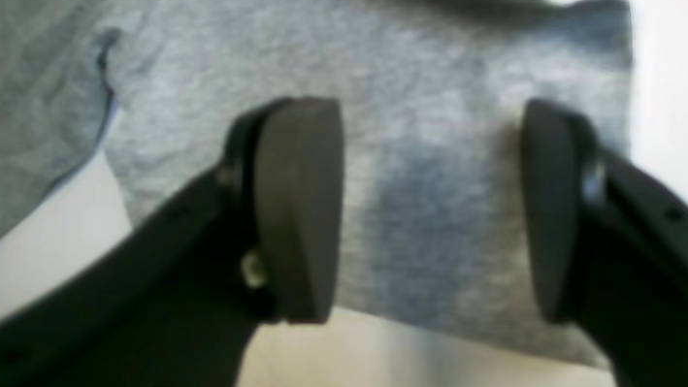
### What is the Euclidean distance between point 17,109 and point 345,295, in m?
0.216 meters.

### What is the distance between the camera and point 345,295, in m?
0.168 meters.

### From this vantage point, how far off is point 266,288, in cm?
9.7 centimeters.

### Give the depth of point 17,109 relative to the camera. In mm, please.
291 millimeters.

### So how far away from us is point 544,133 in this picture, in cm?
9.1 centimeters.

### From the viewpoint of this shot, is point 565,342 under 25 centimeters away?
Yes.

